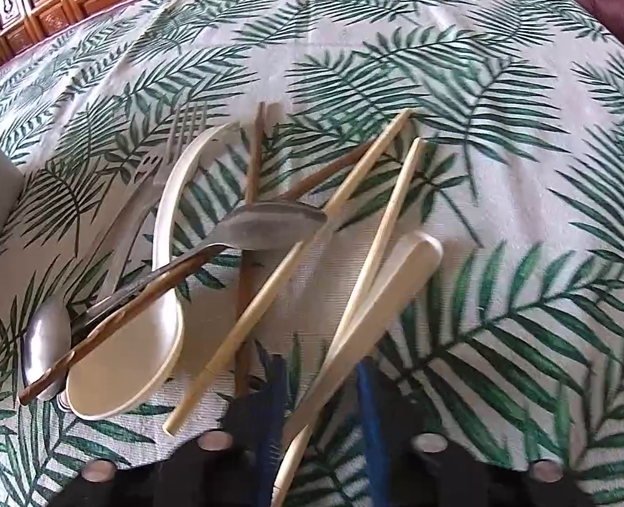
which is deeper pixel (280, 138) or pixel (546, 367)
pixel (280, 138)
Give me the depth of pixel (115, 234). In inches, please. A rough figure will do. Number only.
7
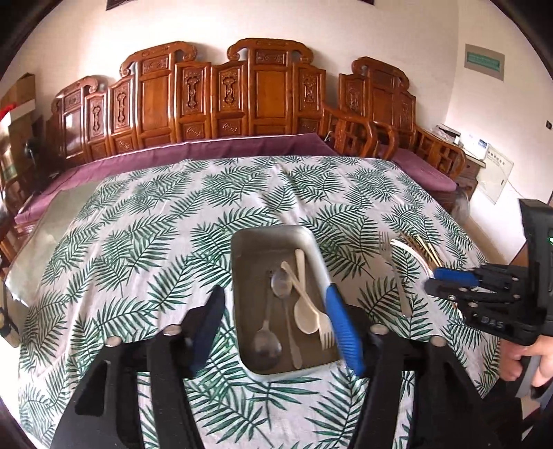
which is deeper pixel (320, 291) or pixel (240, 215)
pixel (240, 215)
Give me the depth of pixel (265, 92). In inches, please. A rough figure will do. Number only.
41
